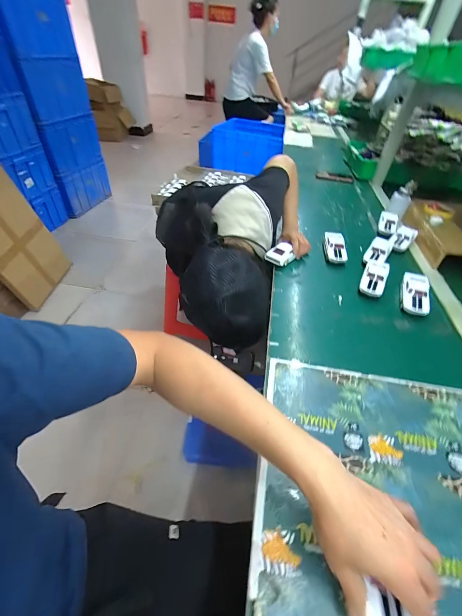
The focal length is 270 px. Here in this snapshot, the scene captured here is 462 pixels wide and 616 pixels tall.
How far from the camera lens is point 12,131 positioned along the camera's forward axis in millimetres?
1942

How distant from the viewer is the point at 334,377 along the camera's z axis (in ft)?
1.59

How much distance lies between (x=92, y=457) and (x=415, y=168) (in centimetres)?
176.0

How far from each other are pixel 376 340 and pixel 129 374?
18.93 inches

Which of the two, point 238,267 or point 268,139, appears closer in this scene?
point 238,267

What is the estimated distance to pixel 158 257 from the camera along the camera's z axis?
1.96 meters

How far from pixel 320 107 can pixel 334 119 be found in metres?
0.20

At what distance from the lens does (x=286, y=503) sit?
0.35m

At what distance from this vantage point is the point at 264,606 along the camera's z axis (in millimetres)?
280

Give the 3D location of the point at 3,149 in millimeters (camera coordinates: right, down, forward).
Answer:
(-1565, -1093, 1866)

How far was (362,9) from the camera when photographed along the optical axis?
1846 millimetres

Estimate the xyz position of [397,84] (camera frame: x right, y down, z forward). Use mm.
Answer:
(612, -820, 997)

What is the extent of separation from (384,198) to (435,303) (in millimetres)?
797

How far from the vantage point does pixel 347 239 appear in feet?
2.71

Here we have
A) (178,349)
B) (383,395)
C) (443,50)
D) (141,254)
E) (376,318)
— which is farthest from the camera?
(141,254)

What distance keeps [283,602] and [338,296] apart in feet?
1.74

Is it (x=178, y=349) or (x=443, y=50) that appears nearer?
(x=178, y=349)

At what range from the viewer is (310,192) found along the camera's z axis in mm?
1207

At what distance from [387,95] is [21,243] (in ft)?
6.66

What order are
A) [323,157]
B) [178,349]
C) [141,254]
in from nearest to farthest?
[178,349] → [323,157] → [141,254]

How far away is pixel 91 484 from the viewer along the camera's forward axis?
3.097 ft

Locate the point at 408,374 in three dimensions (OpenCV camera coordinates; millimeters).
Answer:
(330, 124, 505)
